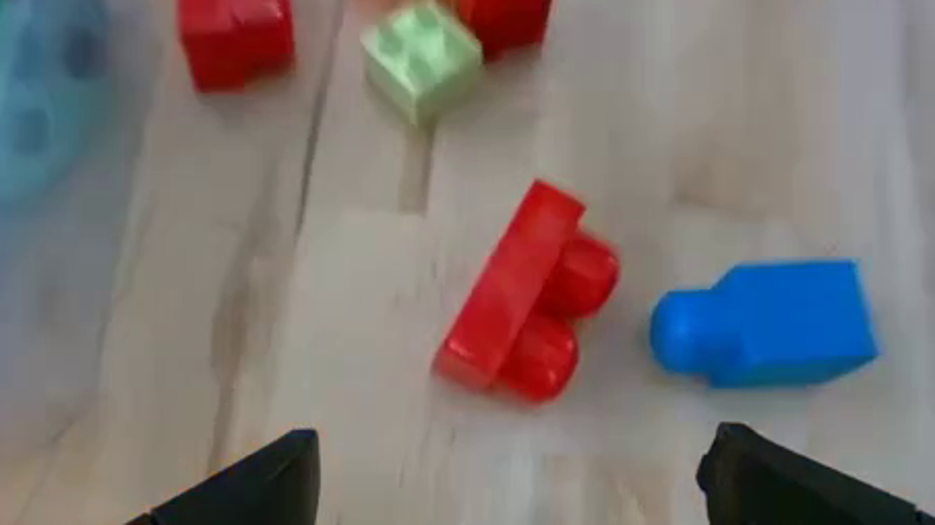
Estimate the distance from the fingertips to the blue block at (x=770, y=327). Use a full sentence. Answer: Right now, the blue block at (x=770, y=327) is 122 millimeters from the gripper tips.
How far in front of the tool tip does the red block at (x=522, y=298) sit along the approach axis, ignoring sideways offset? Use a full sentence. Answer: Measured along the approach axis, the fingertips are short of the red block at (x=522, y=298) by 93 millimeters.
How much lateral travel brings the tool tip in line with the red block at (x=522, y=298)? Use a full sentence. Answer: The sideways correction needed to align the end effector with the red block at (x=522, y=298) is 11 millimeters to the right.
